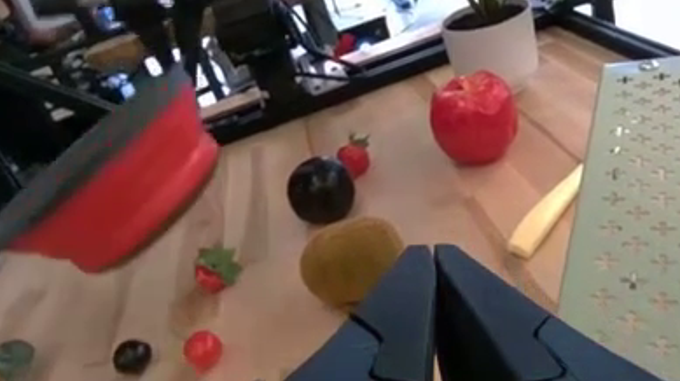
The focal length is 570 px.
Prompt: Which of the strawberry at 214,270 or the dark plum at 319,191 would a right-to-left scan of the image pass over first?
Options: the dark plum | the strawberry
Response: the dark plum

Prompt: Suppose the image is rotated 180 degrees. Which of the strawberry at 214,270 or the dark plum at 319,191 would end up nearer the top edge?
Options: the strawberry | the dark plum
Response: the strawberry

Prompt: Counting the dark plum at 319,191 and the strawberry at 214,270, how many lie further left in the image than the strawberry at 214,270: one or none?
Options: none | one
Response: none

